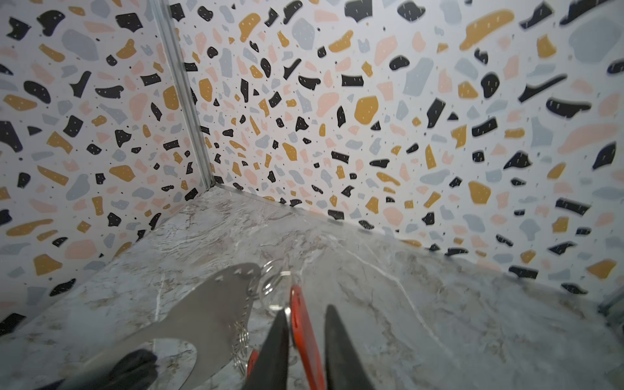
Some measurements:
Q: Based on this photo, what's the distance between the red tag at (x=304, y=337) and the spot at (x=285, y=278)?
A: Around 48.4 cm.
Q: quick check: the spot at (x=340, y=130) or the red tag at (x=304, y=337) closer to cam?
A: The red tag at (x=304, y=337).
Q: I'm trying to tell which is farther from the camera, the spot at (x=452, y=377) or the spot at (x=201, y=189).
A: The spot at (x=201, y=189).
Q: Estimate depth: the spot at (x=486, y=222).
A: Around 54.0 cm.
Q: Find the real distance, not the image one, between the spot at (x=340, y=130) and the spot at (x=264, y=136).
A: Around 24.8 cm.
Q: Where along the depth axis is the spot at (x=480, y=370), counting from the camera?
A: Around 39.7 cm.
Q: Camera distance of the spot at (x=285, y=278)?
A: Around 53.9 cm.
Q: Find the depth of the spot at (x=264, y=136).
A: Around 69.3 cm.
